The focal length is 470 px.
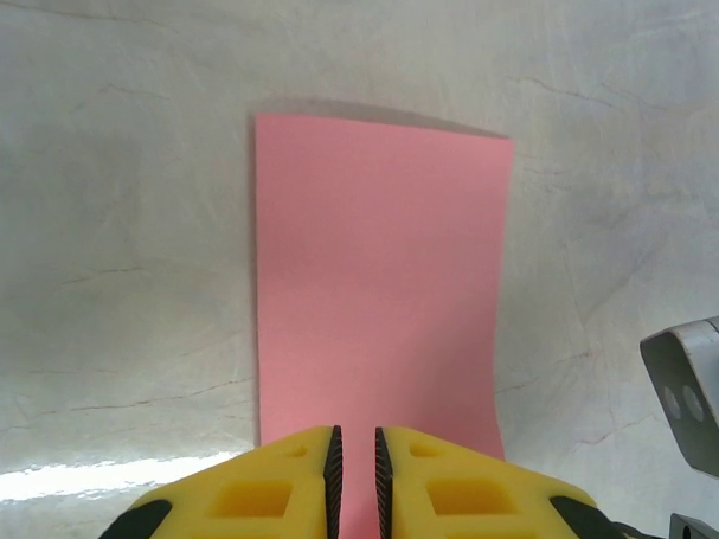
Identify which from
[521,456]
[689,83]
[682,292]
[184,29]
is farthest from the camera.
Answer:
[682,292]

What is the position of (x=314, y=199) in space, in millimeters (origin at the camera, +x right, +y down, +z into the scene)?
(-13, -20, 133)

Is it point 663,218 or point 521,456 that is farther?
point 663,218

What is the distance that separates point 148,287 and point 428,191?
90 mm

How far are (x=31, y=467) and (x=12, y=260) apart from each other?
0.049 m

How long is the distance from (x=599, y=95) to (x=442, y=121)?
0.086 meters

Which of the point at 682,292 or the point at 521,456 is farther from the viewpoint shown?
the point at 682,292

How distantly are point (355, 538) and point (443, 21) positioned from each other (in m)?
0.176

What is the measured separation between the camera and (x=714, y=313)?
0.282 m

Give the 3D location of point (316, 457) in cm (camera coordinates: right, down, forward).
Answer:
(-0.7, 3.0, 7.5)

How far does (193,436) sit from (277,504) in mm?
64

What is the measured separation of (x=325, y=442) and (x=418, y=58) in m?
0.117

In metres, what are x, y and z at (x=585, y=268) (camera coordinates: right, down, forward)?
(0.100, -0.001, 0.206)

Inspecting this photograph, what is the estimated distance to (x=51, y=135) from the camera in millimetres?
99

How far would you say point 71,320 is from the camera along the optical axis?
10.6cm

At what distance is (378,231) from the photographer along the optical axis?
0.147 m

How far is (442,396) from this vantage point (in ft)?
0.566

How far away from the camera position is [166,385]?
120 millimetres

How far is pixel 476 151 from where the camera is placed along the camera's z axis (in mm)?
162

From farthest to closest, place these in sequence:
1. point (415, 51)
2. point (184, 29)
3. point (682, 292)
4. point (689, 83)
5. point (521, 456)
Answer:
point (682, 292) → point (689, 83) → point (521, 456) → point (415, 51) → point (184, 29)

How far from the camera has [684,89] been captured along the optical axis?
224 millimetres

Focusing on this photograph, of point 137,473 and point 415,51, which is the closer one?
point 137,473

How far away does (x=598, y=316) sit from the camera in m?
0.217
